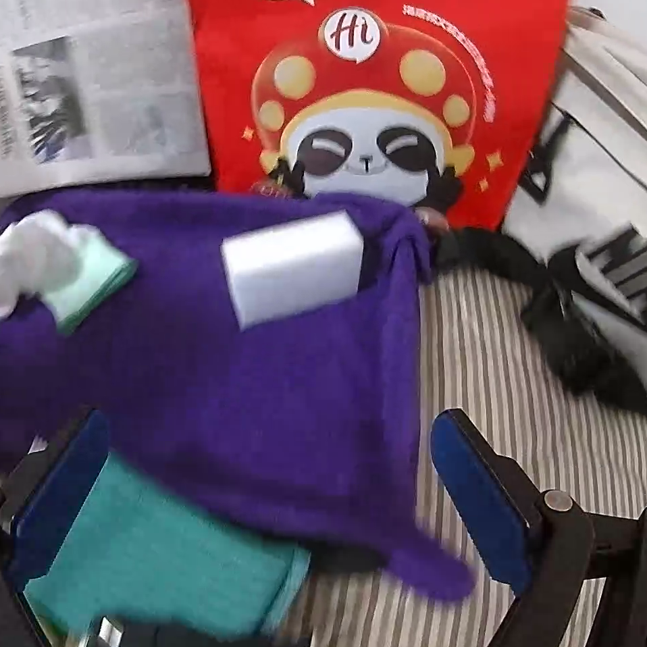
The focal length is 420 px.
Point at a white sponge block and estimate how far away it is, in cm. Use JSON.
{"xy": [297, 267], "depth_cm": 23.5}
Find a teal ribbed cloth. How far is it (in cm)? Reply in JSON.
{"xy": [140, 554], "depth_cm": 14.6}
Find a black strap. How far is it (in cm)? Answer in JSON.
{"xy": [579, 355], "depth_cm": 20.8}
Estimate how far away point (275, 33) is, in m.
0.215
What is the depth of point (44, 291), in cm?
28.7
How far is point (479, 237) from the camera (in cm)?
28.2
